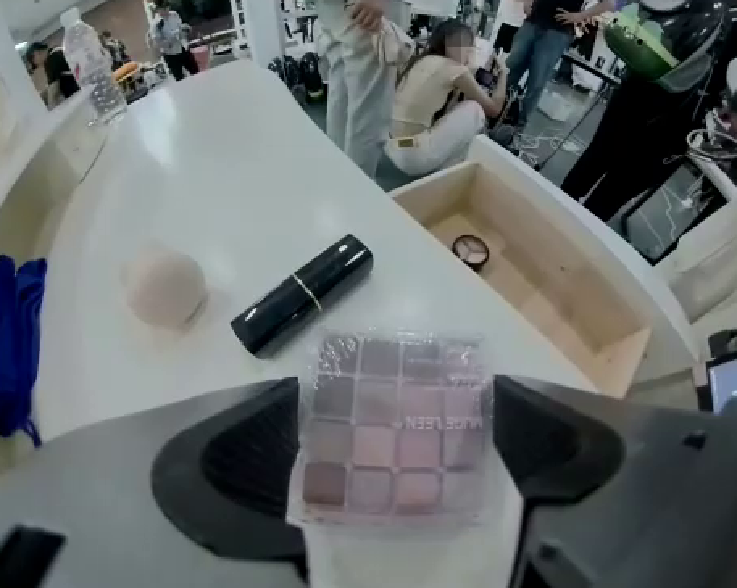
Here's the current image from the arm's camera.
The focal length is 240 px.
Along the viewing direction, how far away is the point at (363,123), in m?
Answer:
0.719m.
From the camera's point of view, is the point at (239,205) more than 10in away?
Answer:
Nope.
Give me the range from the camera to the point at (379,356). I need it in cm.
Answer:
11.7cm.
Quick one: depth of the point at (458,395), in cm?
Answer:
10.8cm.
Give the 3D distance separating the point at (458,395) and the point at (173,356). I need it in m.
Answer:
0.150m.
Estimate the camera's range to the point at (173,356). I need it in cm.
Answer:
11.8cm.
